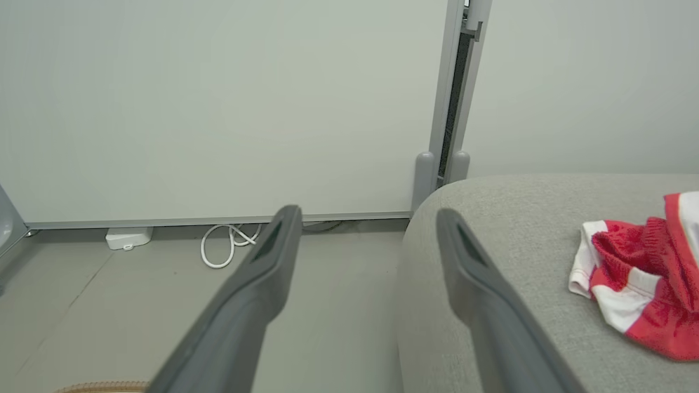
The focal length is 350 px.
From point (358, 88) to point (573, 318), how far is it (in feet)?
1.736

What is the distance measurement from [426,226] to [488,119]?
391mm

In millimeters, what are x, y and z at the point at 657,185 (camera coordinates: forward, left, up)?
(401, -390, 14)

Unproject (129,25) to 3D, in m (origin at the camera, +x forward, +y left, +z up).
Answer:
(0.587, 0.369, 0.287)

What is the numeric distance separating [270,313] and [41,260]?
1025 millimetres

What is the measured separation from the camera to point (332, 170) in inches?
29.71

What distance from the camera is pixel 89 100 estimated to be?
657mm

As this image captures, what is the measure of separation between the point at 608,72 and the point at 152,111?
0.885 m

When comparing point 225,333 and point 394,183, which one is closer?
point 225,333

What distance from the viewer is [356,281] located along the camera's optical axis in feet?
2.458

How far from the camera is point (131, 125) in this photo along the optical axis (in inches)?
27.01

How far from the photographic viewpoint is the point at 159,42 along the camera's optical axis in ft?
1.980

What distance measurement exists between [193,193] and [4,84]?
377 millimetres

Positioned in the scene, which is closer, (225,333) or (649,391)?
(225,333)

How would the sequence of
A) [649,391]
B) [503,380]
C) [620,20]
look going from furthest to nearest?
[620,20] → [649,391] → [503,380]

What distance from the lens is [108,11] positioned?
0.574 metres

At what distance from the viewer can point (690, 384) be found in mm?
192

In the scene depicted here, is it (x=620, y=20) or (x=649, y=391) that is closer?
(x=649, y=391)

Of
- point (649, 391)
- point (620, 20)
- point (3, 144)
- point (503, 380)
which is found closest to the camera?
point (503, 380)

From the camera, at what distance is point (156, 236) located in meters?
0.888

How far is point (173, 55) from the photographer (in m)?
0.617

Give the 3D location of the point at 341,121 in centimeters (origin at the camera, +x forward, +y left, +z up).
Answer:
(69.1, 1.6, 15.1)

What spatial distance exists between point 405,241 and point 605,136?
0.565 metres
